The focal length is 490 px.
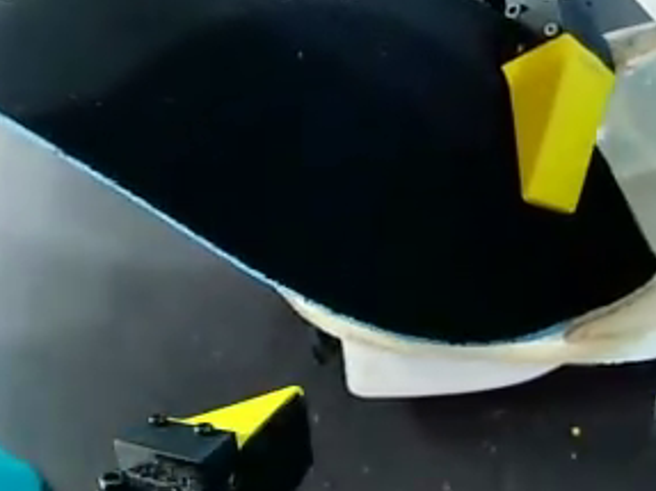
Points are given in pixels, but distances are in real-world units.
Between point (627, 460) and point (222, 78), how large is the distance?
18.2 cm

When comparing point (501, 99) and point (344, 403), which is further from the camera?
point (344, 403)

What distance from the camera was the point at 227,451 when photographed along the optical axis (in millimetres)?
83

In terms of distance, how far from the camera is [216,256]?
0.25 metres

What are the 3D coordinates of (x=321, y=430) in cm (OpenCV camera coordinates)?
(-0.7, 7.8, 19.7)

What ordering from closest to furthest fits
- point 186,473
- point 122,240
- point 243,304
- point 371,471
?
point 186,473, point 371,471, point 243,304, point 122,240

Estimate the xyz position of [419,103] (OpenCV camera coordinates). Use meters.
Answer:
(0.017, -0.028, 0.092)

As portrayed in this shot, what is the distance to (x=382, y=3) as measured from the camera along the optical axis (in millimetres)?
90

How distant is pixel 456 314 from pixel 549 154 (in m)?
0.04

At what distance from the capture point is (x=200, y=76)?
75 millimetres

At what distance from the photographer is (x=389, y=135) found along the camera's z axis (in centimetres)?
8.8

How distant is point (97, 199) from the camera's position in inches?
11.98

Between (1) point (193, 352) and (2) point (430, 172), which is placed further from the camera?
(1) point (193, 352)

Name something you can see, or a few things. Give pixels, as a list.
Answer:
- insole (213, 92)

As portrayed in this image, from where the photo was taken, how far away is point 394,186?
8.8 cm

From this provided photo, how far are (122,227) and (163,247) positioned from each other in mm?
43

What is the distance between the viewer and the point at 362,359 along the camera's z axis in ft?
0.56

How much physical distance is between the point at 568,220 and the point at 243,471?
9.4cm
